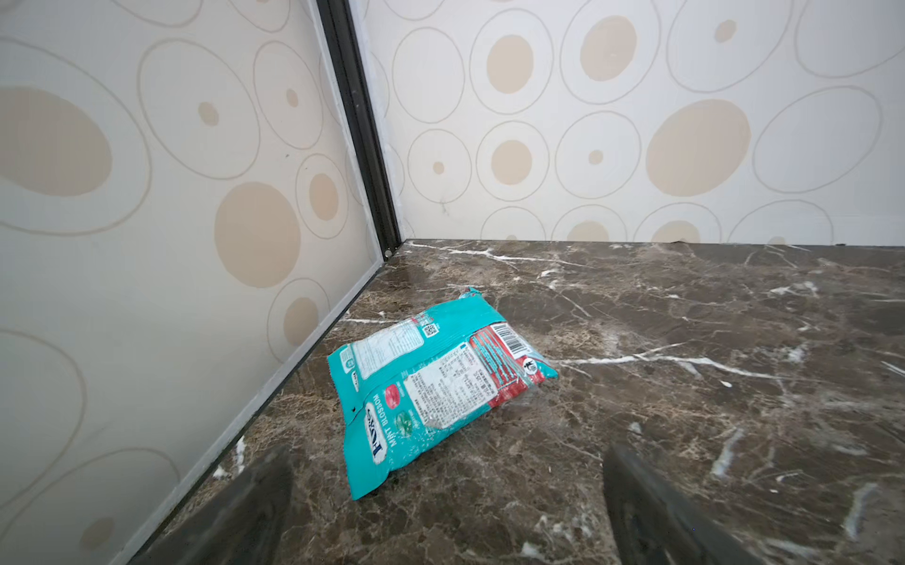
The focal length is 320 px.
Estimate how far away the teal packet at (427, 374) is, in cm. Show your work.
Real size: about 15.1 cm
Edge pixels: (346, 425), (508, 324)
Size in pixels = sqrt((508 - 346)^2 + (425 - 324)^2) = 191 px
Depth = focal length * real size / size in pixels = 320 * 15.1 / 191 = 25.3 cm
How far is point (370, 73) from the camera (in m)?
0.46
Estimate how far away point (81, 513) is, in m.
0.22
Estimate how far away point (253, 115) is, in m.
0.33
